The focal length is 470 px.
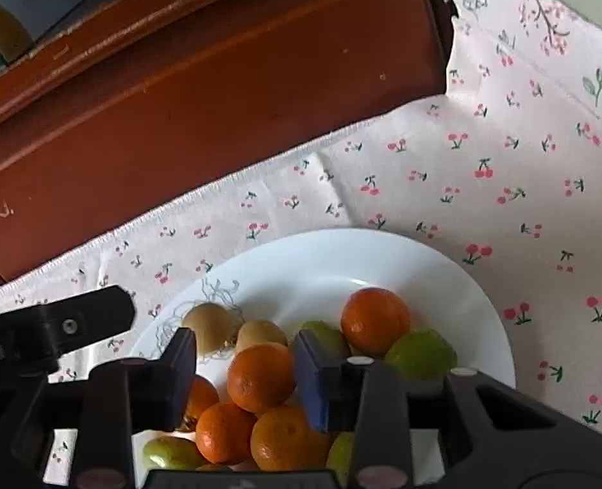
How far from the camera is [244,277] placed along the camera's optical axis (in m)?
0.284

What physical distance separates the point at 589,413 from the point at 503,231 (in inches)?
4.62

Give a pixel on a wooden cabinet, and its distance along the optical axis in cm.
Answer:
(182,73), 30.6 cm

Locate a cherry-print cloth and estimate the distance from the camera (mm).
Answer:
[567, 207], 245 mm

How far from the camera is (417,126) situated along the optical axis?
0.334m

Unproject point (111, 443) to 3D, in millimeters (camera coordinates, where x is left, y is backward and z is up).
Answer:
(28, -64, -31)

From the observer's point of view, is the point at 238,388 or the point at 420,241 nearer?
the point at 238,388

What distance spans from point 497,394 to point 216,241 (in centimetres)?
27.0

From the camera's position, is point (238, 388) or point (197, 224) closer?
point (238, 388)

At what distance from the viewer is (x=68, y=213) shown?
1.173ft

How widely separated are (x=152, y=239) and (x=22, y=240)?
0.125m

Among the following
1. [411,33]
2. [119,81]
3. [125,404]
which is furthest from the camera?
[411,33]

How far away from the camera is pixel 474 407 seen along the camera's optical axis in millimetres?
76

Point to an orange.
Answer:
(260, 373)

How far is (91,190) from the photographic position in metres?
0.349

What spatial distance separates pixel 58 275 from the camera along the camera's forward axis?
36.9cm

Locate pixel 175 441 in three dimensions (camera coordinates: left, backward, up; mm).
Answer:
(56, -205, -93)

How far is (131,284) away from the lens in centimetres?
33.0

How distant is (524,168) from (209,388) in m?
0.225

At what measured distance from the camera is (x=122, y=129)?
0.322 m
